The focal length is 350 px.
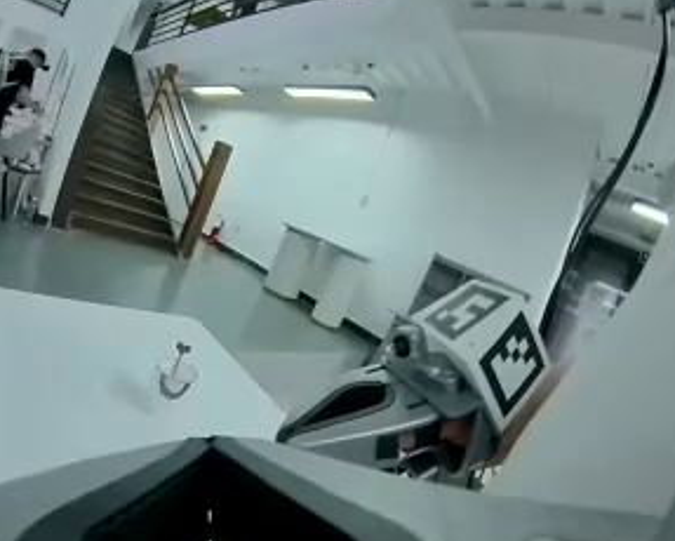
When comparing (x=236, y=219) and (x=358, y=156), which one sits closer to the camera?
(x=358, y=156)

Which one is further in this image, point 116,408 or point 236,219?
point 236,219

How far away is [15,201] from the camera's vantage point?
76.82 inches

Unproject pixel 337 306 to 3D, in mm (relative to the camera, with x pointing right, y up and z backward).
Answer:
(7, -347, -3464)

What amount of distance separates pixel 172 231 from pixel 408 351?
3.683m

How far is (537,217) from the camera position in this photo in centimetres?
307.2

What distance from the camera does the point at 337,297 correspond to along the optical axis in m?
3.477

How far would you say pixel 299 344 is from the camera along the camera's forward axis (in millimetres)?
2611

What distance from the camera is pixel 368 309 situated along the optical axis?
3.601 metres

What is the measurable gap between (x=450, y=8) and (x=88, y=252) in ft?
10.105

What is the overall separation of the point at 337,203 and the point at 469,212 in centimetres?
134.1

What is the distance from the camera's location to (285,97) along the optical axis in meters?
4.419

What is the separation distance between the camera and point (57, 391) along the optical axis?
1.495 ft

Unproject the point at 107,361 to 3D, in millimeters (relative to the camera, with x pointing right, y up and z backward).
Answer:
(-464, -196, -615)

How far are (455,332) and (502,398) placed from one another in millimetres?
53

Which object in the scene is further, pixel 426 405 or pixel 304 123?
pixel 304 123

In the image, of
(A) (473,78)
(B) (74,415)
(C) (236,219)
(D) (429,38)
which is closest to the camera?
(B) (74,415)

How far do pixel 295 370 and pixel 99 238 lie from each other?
2.033 m

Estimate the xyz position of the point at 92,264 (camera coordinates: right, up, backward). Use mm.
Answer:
(-1658, 41, -2048)

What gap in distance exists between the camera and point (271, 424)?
2.459ft

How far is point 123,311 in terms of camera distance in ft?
2.785

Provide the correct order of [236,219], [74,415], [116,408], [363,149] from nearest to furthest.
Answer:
1. [74,415]
2. [116,408]
3. [363,149]
4. [236,219]

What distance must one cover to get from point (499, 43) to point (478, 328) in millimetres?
2981
